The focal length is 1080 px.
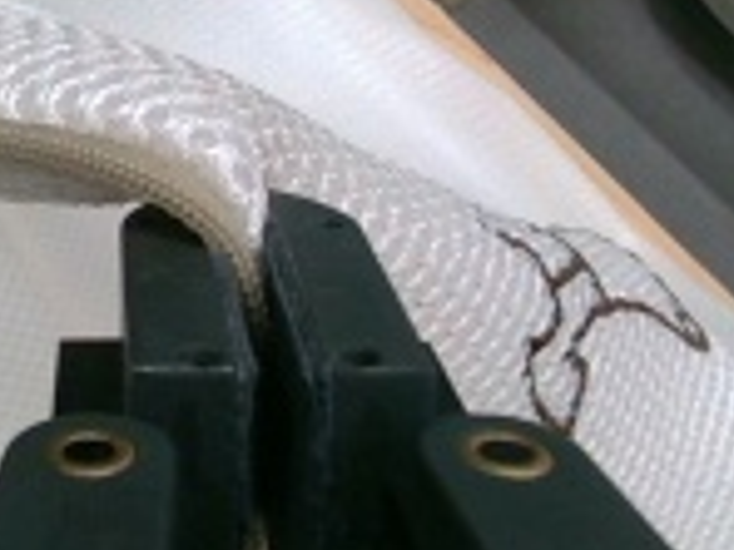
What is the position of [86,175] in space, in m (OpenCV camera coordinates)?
(-0.029, -0.010, 0.110)

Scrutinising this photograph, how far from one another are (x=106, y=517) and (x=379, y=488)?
0.90 inches

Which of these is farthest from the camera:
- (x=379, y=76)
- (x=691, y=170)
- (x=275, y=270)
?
(x=691, y=170)

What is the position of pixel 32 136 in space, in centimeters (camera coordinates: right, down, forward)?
(-3.5, -1.4, 10.7)

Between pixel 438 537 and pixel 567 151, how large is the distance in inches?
15.24

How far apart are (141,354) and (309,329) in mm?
13

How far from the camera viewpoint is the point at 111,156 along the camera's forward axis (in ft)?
0.348

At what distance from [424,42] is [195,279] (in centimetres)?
34.2

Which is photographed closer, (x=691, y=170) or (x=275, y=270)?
(x=275, y=270)

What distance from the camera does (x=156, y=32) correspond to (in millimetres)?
354

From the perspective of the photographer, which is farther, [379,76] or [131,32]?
[379,76]

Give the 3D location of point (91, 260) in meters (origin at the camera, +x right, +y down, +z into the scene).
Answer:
(-0.070, -0.004, 0.269)

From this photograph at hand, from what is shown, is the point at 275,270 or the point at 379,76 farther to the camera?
the point at 379,76

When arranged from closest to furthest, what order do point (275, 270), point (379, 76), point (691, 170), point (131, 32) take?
1. point (275, 270)
2. point (131, 32)
3. point (379, 76)
4. point (691, 170)

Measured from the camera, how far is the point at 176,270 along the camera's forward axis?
0.302 ft

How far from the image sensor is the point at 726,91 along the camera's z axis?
5.838 ft

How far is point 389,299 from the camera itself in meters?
0.089

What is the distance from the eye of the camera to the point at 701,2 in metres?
1.898

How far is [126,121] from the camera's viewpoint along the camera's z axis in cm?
10.7

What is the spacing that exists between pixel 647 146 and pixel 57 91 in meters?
1.558

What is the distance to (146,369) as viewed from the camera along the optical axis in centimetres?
7.7

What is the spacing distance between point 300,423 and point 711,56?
1861 mm

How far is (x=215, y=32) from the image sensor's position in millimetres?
365
